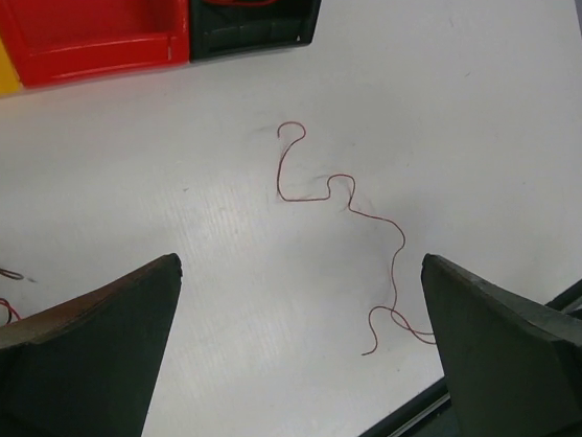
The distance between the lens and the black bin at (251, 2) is 15 inches.
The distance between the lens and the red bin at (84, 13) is 13 inches.
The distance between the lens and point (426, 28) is 19 inches.
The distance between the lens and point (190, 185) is 14 inches.
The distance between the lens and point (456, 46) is 20 inches.
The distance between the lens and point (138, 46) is 12 inches.
